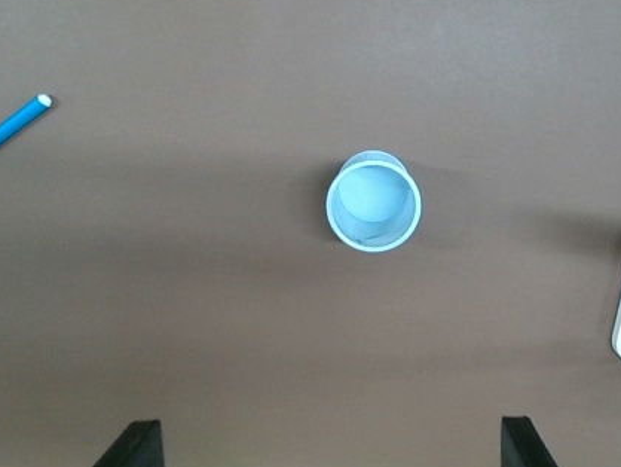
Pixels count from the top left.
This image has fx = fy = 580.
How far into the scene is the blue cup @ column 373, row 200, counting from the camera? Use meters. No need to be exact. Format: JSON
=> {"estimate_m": 0.64}
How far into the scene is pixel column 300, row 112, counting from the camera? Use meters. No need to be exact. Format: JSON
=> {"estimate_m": 0.63}
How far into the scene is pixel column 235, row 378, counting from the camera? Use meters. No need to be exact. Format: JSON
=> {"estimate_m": 0.71}
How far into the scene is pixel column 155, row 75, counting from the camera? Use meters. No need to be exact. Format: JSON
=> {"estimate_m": 0.63}
